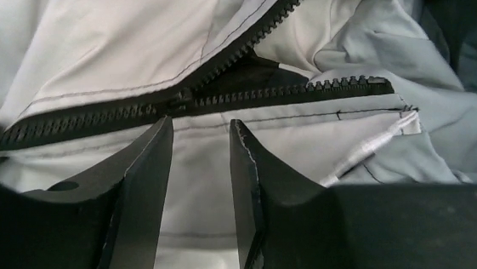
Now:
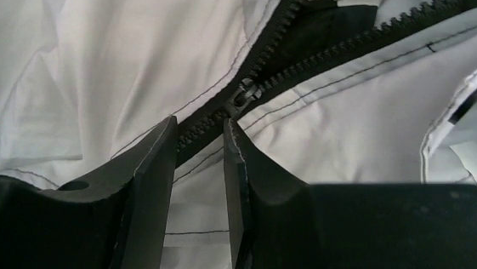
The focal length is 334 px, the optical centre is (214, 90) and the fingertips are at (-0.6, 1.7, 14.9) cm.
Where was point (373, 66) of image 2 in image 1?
[291, 117]
